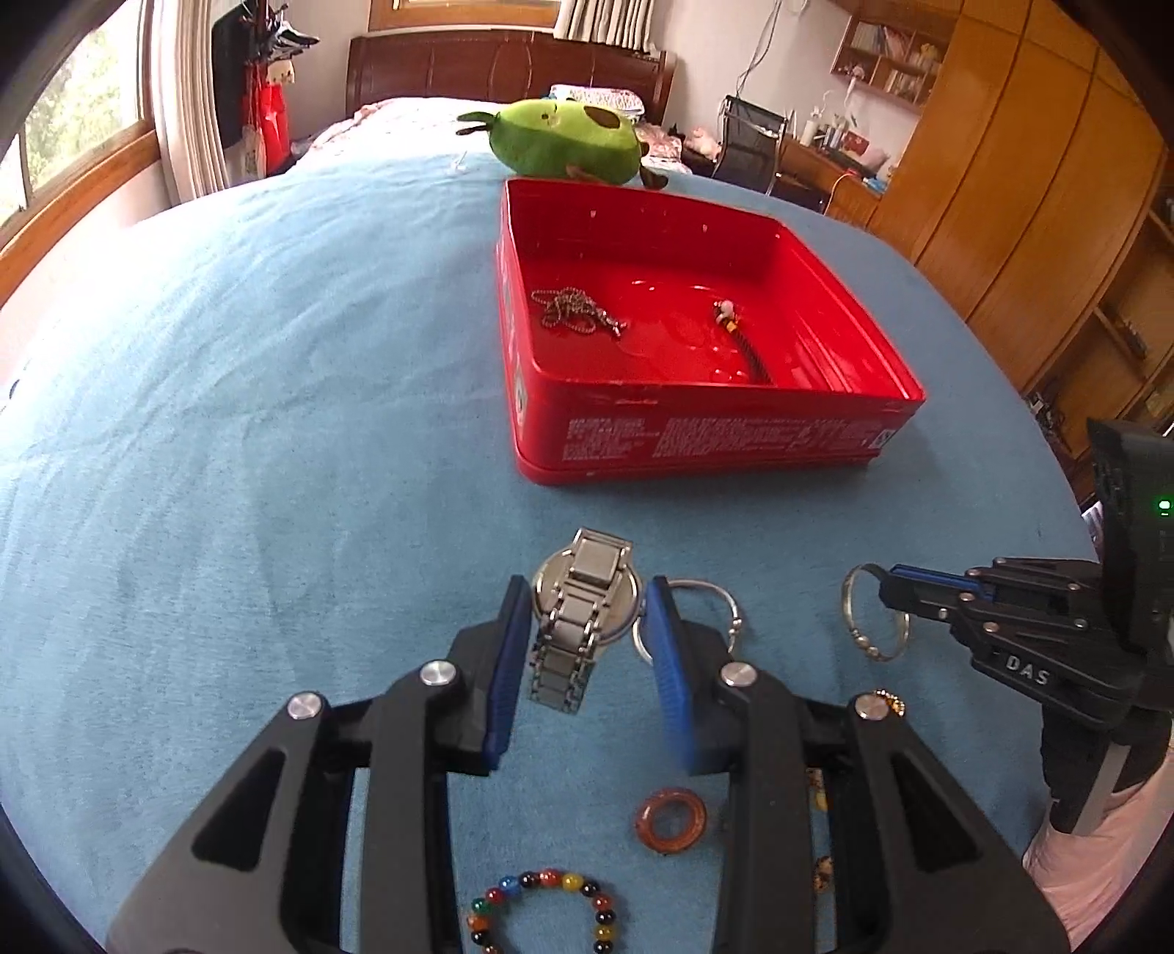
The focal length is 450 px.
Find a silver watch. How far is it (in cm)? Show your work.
Pixel: (588, 591)
Endpoints: (530, 683), (621, 538)
Size in the image = sqrt((621 - 530)^2 + (683 - 538)^2) = 171 px
True size ≈ 4.8 cm
Distance from the camera = focal length * true size / size in the image = 450 * 4.8 / 171 = 12.6 cm
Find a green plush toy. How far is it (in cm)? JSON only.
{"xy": [540, 137], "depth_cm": 38.8}
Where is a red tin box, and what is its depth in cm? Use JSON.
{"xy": [658, 398], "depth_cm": 18.1}
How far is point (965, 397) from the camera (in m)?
0.387
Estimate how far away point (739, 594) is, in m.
0.206
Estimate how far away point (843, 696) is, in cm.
18.3
